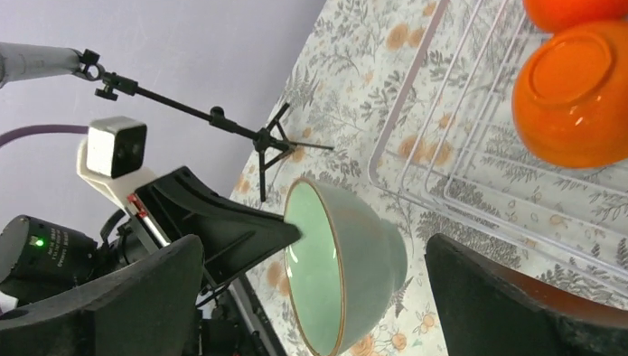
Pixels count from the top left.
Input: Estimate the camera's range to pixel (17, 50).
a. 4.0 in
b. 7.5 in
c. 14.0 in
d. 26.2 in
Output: c
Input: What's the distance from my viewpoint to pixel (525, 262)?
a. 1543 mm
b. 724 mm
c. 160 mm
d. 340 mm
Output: d
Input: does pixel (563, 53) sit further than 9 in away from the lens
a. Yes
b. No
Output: a
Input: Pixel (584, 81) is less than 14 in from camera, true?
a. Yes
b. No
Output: a
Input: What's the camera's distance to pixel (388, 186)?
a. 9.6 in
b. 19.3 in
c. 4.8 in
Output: b
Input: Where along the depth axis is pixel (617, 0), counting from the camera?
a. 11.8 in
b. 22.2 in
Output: a
